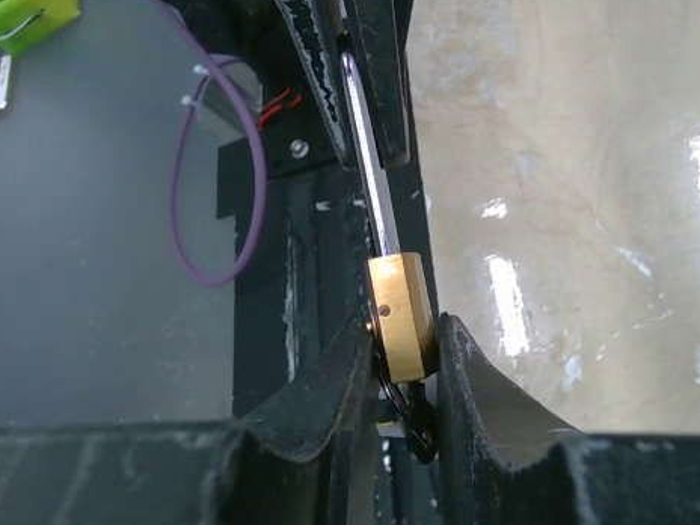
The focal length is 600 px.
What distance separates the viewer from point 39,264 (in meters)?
0.563

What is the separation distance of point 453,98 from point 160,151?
26.6cm

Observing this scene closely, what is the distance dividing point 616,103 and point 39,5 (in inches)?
23.41

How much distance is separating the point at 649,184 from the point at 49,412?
1.546ft

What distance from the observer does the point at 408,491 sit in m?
0.338

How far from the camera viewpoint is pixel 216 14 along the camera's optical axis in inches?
14.61

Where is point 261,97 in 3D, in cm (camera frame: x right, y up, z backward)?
(-7.0, 13.3, -48.3)

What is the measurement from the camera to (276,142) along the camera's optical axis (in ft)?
1.507

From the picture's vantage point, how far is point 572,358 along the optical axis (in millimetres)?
314

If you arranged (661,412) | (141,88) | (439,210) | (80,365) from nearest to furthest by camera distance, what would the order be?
(661,412) → (439,210) → (80,365) → (141,88)

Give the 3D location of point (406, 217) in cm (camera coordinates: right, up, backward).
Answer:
(3.8, 3.0, -39.6)

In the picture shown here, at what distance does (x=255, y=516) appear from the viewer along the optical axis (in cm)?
4.2

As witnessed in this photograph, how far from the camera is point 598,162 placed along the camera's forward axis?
1.114ft

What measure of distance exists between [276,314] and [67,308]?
8.62 inches

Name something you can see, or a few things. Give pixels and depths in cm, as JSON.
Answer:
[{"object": "gold padlock", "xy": [403, 314], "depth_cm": 12.3}]

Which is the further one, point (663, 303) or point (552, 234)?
point (552, 234)

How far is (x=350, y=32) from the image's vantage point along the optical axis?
0.125m

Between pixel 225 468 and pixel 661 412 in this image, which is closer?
pixel 225 468
